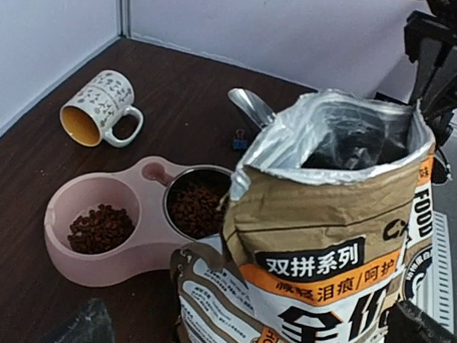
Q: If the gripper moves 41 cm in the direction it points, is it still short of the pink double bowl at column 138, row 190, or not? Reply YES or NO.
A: NO
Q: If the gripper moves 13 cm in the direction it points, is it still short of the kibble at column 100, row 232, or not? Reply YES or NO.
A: YES
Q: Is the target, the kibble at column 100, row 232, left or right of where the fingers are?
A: Left, judging by the image.
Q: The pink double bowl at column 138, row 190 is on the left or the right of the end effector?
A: Left, I think.
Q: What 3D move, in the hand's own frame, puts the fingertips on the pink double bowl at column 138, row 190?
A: Move 14.8 cm left, 14.1 cm down and 31.1 cm forward.
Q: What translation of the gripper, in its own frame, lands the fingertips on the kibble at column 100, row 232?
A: The hand-frame displacement from the fingertips to the kibble at column 100, row 232 is 19.8 cm left, 18.3 cm down and 26.7 cm forward.
